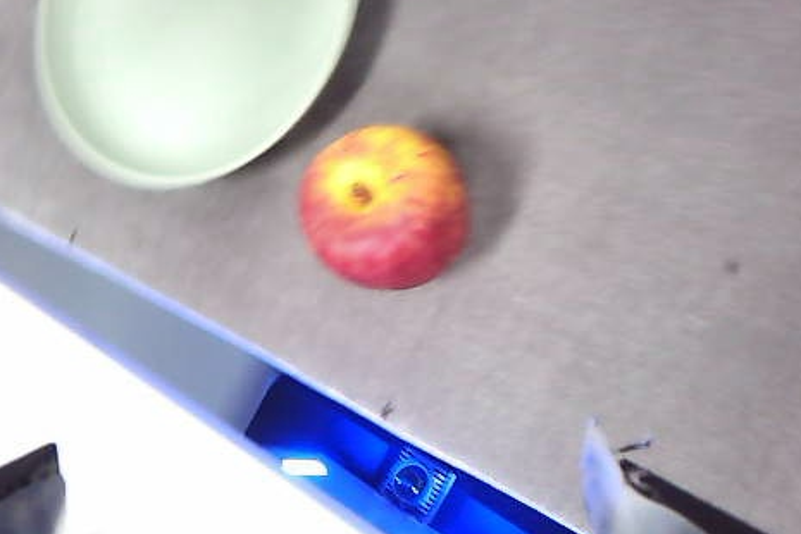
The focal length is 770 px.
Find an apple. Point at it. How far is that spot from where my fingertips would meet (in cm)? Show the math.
Where the fingertips would meet: at (329, 464), depth ~ 13.4 cm
Apple: at (383, 192), depth ~ 31.9 cm
Forward = object depth - fingertip depth = 31.9 - 13.4 = 18.5 cm
Right of the fingertips ~ 2.2 cm
Down from the fingertips ~ -7.6 cm
Straight-line distance = sqrt(forward**2 + right**2 + down**2) = sqrt(18.5**2 + 2.2**2 + (-7.6)**2) = 20.1 cm
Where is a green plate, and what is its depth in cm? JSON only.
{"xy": [197, 19], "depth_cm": 44.4}
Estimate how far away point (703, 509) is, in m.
0.09
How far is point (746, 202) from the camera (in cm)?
32.6
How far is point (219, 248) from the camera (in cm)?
42.4
